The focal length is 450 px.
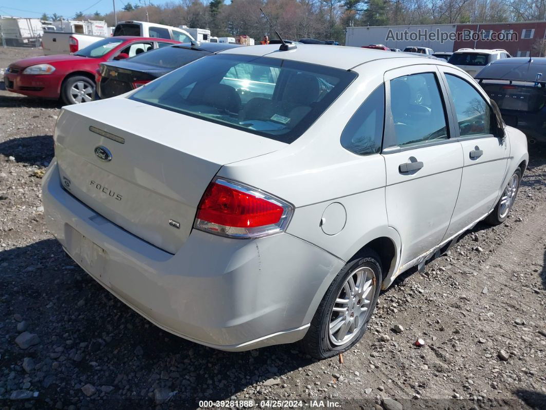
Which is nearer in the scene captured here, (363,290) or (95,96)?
(363,290)

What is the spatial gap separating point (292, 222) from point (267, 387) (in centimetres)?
104

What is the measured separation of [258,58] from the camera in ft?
10.5

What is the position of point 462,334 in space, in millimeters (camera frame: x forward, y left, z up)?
(3172, -1337, -917)

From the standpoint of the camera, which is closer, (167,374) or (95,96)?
(167,374)

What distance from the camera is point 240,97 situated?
293 centimetres

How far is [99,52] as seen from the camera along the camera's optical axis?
9.80 metres

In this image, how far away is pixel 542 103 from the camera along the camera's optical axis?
729 centimetres

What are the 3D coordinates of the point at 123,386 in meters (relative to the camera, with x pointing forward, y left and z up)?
(2.46, 0.82, -0.99)

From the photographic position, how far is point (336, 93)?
262cm

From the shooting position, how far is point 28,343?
270 cm

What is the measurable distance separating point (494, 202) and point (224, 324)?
11.6 feet

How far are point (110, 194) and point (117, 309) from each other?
0.99 m

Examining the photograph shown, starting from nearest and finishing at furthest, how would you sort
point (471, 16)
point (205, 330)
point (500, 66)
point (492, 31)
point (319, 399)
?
point (205, 330) < point (319, 399) < point (500, 66) < point (492, 31) < point (471, 16)

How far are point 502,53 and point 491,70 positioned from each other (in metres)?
15.9

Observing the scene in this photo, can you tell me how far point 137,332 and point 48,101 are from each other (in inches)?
365

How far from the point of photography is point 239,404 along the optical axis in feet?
7.89

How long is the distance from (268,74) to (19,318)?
2.29 meters

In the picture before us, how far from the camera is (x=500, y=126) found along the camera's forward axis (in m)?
4.16

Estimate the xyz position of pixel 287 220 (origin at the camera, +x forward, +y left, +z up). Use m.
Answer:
(2.10, -0.07, -0.07)

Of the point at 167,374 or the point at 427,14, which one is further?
the point at 427,14

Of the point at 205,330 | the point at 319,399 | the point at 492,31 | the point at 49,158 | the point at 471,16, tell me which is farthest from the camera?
the point at 471,16

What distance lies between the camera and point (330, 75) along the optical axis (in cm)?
280
